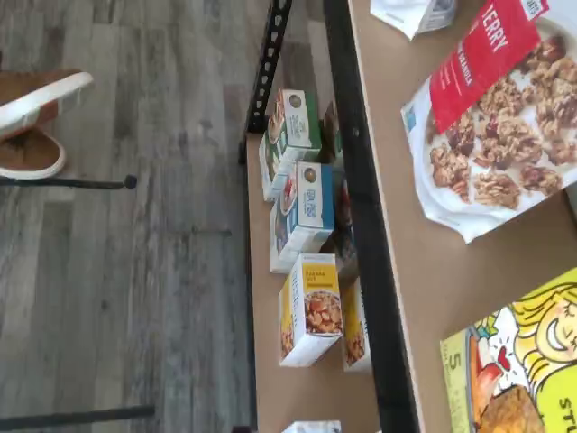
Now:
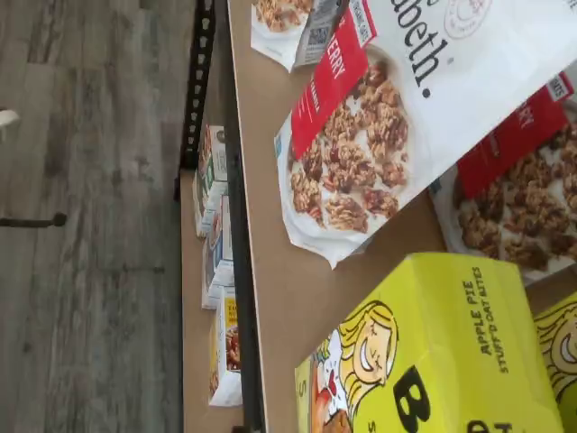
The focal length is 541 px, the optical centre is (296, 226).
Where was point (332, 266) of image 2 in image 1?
[466, 241]
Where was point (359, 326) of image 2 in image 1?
[545, 306]
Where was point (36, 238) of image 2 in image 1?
[109, 200]
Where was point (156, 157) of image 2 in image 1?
[220, 121]
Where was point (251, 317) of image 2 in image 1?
[387, 288]
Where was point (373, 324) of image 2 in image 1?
[568, 305]
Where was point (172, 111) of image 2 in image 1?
[234, 74]
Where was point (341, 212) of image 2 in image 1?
[491, 188]
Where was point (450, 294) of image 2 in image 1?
out of view
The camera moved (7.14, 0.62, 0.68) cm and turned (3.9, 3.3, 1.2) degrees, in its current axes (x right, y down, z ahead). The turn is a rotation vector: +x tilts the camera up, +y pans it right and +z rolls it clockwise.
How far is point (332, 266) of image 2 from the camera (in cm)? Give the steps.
In image 1: (466, 241)
Lens distortion: small
Corrected for the turn = (466, 241) rotated by (-3.9, -3.3, -1.2) degrees = (434, 274)
Shift in x = 434 - 332 = 102 px
Pixels from centre = 434 - 296 = 138 px
Depth = (focal length × move right - pixels from centre × move ahead) / shift = (541 × 7.14 - 138 × 0.68) / 102 = (3862.74 - 93.84) / 102 = 3768.9 / 102 = 37.0 cm
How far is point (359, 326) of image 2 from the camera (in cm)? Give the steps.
In image 1: (545, 306)
Lens distortion: small
Corrected for the turn = (545, 306) rotated by (-3.9, -3.3, -1.2) degrees = (513, 337)
Shift in x = 513 - 359 = 154 px
Pixels from centre = 513 - 296 = 217 px
Depth = (focal length × move right - pixels from centre × move ahead) / shift = (541 × 7.14 - 217 × 0.68) / 154 = (3862.74 - 147.56) / 154 = 3715.18 / 154 = 24.1 cm
